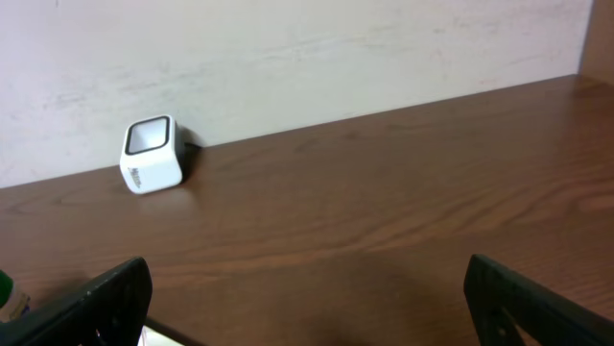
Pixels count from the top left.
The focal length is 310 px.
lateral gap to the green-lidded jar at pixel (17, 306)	left 25.2cm
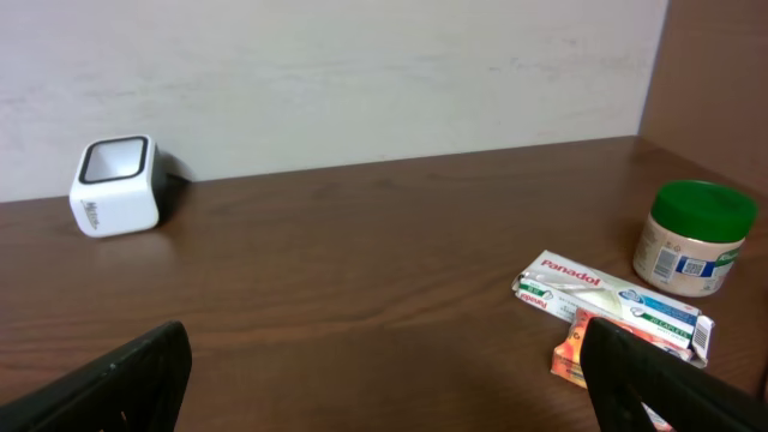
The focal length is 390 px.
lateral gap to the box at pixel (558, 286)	right 14.7cm
